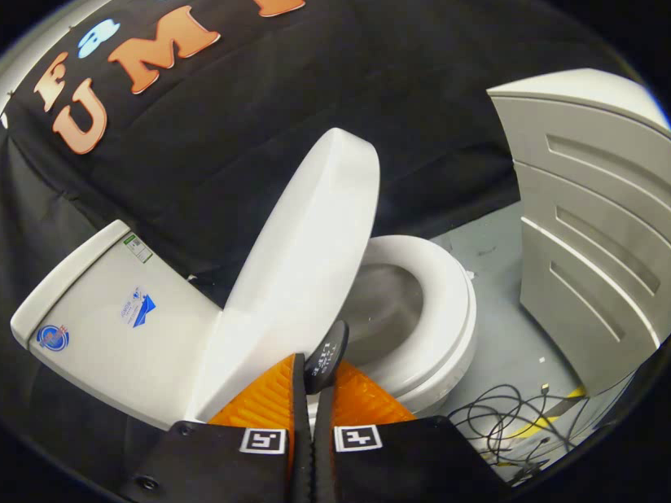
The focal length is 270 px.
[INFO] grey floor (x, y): 498,255
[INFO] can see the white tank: Y
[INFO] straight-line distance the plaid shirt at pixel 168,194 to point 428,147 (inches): can't see any plaid shirt
